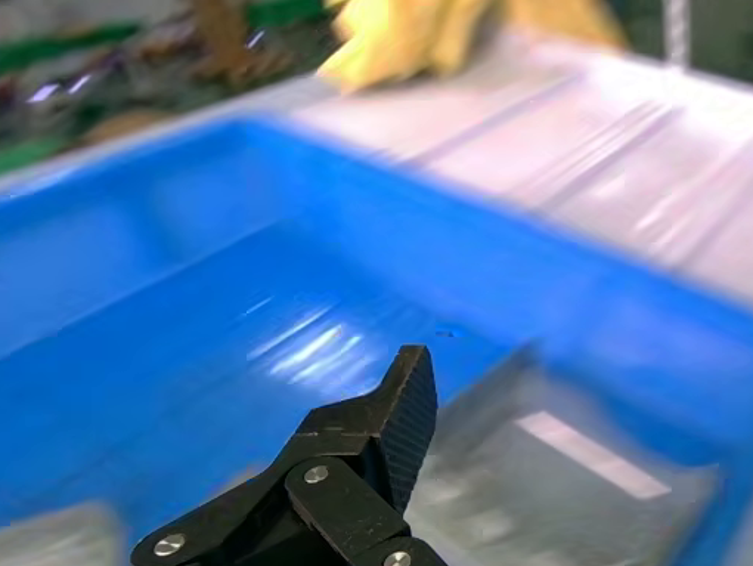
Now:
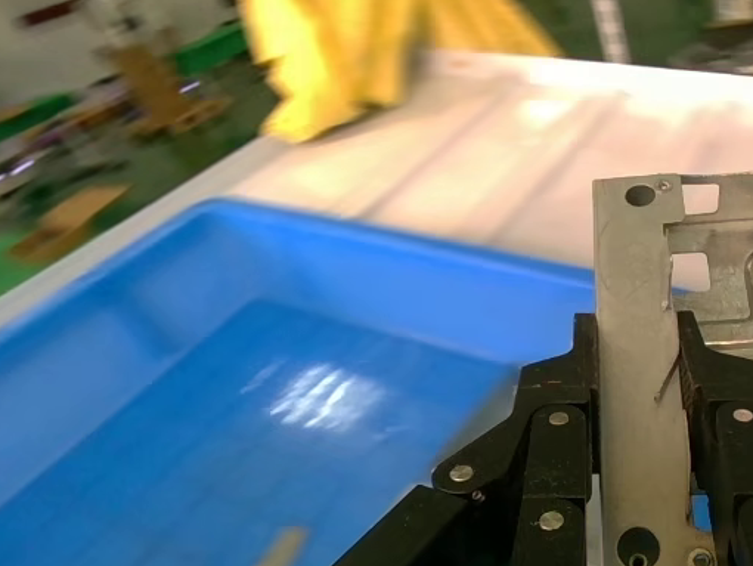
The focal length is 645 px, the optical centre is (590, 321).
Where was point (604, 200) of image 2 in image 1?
moved
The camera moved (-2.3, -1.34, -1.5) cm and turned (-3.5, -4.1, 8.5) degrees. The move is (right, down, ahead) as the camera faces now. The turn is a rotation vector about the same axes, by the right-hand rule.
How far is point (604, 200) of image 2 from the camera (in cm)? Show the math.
Same point in image 1: it moved, so can't triangulate
Estimated depth ≈ 18.2 cm
